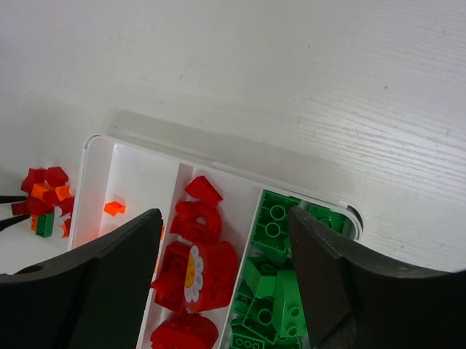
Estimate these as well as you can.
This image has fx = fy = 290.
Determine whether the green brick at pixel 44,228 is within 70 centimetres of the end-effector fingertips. Yes
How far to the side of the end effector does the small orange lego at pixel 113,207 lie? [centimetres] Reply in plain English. To line the gripper up with the small orange lego at pixel 113,207, it needs to move 12.5 centimetres to the left.
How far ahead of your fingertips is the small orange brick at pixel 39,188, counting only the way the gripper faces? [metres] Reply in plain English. Ignoring sideways offset, the small orange brick at pixel 39,188 is ahead of the fingertips along the gripper's axis by 0.131 metres.
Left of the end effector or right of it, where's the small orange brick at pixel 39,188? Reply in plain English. To line up with the small orange brick at pixel 39,188, the gripper must shift left.
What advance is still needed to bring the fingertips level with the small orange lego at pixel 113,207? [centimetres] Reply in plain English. The fingertips would draw even with the small orange lego at pixel 113,207 after a forward move of 9.4 centimetres.
